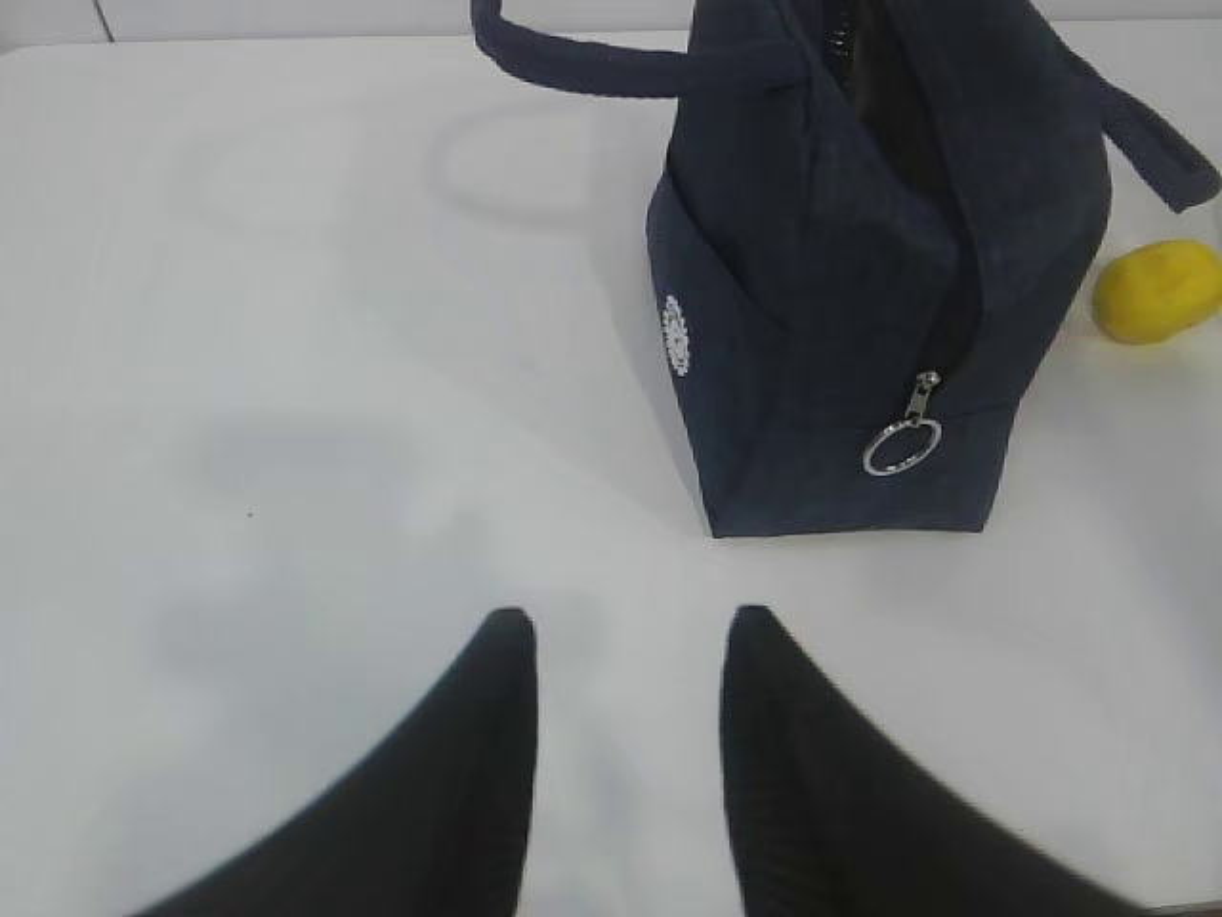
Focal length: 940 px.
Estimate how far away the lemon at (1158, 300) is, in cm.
47.0
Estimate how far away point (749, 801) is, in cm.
10.0
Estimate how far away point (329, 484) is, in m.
0.431
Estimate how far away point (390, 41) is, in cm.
63.1
